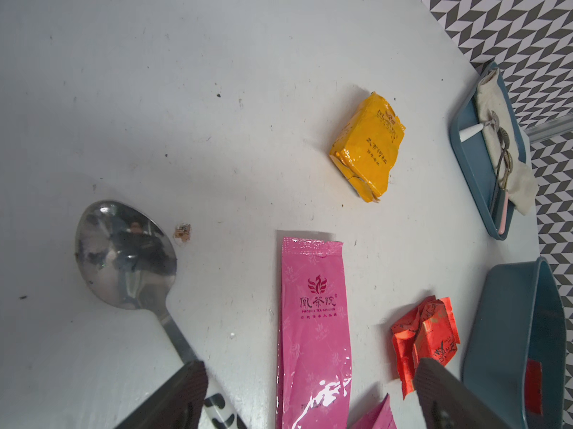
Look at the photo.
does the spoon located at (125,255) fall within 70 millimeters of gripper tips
No

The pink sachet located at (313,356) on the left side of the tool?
No

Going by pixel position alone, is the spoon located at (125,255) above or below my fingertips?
Above.

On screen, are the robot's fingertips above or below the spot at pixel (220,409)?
Above.

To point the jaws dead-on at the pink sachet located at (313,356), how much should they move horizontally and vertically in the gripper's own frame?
19 millimeters right, 77 millimeters down.

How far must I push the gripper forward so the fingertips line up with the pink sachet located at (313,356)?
55 millimeters forward.

